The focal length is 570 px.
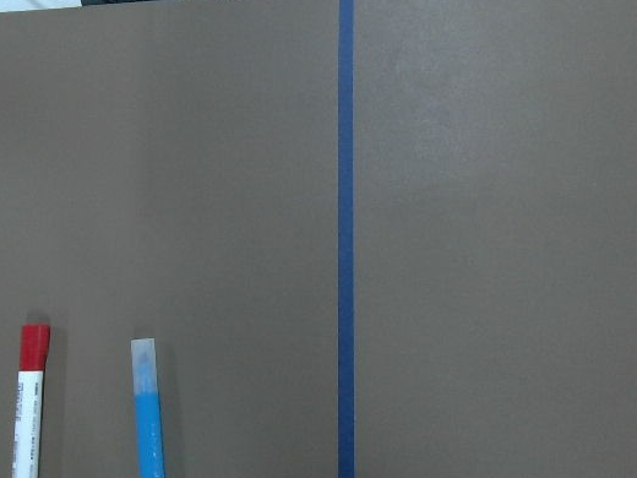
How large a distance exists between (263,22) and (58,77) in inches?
6.18

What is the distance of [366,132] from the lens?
0.386m

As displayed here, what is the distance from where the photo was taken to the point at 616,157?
14.63 inches

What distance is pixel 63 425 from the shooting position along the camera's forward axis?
368 mm

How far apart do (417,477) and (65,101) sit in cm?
35.3

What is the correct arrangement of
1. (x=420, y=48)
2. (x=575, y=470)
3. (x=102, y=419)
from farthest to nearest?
(x=420, y=48) → (x=102, y=419) → (x=575, y=470)

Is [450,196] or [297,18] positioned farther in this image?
[297,18]

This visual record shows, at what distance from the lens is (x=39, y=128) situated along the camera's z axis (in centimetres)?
40.4

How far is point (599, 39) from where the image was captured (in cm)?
38.5

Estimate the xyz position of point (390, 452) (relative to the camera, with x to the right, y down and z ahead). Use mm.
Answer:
(44, 133, 351)

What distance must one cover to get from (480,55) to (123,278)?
0.941 ft

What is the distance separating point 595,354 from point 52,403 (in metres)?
0.351

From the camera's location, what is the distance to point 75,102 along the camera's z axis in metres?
0.406

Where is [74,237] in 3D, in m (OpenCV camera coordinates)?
(-0.171, -0.001, 0.389)

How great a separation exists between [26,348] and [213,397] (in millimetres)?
130

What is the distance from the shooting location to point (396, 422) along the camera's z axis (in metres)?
0.354

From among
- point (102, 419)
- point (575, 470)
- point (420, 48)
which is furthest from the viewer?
point (420, 48)

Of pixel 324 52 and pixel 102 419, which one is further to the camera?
pixel 324 52

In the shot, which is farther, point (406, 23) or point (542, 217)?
point (406, 23)

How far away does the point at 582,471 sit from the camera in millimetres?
342

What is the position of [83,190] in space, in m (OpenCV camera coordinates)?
(-0.166, -0.034, 0.394)

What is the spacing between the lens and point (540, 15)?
39.1 centimetres

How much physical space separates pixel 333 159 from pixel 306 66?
0.231ft
